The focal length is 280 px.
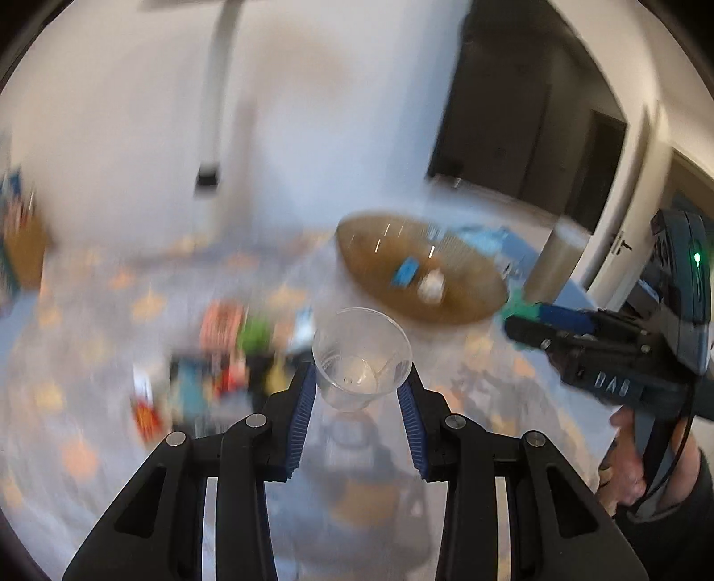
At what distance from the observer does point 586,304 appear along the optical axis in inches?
16.48

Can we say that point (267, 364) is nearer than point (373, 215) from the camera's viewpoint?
Yes

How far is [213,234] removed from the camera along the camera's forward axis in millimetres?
344

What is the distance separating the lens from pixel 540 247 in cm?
86.0

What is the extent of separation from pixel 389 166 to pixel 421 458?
1.640 feet

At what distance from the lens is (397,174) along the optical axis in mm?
488

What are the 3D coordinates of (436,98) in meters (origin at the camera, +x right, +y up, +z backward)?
(0.156, 0.375, -0.399)

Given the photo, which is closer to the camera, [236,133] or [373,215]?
[236,133]

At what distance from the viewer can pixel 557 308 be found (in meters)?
0.18

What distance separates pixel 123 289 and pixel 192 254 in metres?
0.12

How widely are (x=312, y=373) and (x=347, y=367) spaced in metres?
0.03

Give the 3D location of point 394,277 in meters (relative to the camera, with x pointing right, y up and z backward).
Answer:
(0.063, 0.032, -0.419)

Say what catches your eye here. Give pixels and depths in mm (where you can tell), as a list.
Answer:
- brown ribbed bowl (371, 255): 437 mm
- clear plastic cup (362, 358)

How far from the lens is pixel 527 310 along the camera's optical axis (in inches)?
7.43

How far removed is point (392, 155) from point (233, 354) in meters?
0.43

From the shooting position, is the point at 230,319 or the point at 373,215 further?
the point at 373,215

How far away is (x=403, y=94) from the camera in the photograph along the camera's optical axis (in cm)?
38.1

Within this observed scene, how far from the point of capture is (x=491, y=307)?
34.7cm
